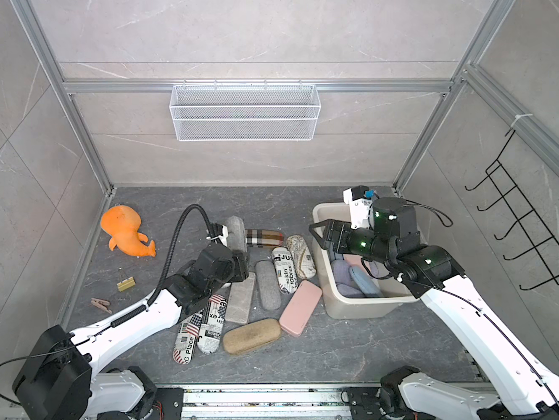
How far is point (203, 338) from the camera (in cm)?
81.9
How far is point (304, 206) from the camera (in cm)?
116.9
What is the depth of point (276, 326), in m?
0.85
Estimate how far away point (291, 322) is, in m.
0.86
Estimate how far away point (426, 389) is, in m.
0.58
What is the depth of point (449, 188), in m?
0.99
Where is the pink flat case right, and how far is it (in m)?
(303, 301), 0.902 m
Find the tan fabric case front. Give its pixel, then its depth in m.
(234, 339), 0.825 m
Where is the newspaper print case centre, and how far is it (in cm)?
(288, 280), 93.3 cm
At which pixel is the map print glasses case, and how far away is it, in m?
(304, 264), 0.970 m
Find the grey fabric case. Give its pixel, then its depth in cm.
(270, 293), 90.4 cm
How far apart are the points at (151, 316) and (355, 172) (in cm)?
99.8
